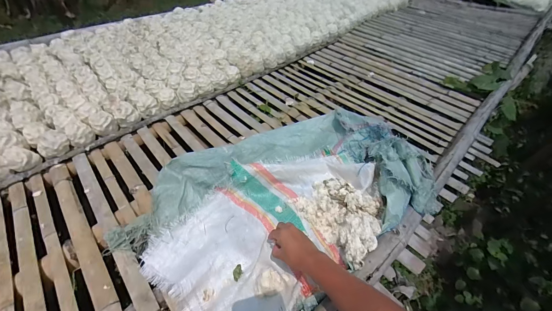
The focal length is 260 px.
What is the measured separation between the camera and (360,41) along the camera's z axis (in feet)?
5.758

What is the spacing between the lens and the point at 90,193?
0.798 meters

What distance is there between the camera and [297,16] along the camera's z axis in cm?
183.3

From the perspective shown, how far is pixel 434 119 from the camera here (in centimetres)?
111.0

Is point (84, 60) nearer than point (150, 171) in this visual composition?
No

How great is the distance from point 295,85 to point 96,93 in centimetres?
90.2

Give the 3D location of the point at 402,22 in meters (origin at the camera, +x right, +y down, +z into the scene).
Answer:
(1.025, -1.070, 2.072)

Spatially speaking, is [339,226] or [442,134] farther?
[442,134]

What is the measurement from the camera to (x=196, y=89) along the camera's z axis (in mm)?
1177

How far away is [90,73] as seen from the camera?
47.61 inches

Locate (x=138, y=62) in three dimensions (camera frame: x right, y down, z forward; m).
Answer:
(-0.697, -0.473, 1.300)

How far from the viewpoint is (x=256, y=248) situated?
2.174 feet

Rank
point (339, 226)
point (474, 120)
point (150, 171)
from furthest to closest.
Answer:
point (474, 120) → point (150, 171) → point (339, 226)

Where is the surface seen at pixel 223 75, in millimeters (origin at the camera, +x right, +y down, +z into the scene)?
(-260, -392, 1265)

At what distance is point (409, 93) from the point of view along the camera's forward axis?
124.6 centimetres

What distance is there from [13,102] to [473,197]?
104.37 inches

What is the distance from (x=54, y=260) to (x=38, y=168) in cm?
37.6

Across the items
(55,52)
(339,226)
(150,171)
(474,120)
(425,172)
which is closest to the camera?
(339,226)

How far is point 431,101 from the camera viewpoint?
1.195m

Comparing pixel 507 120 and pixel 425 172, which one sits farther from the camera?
pixel 507 120

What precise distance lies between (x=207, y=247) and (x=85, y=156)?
2.073 ft

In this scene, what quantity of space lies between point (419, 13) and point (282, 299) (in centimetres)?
253.9

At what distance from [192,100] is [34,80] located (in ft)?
2.262
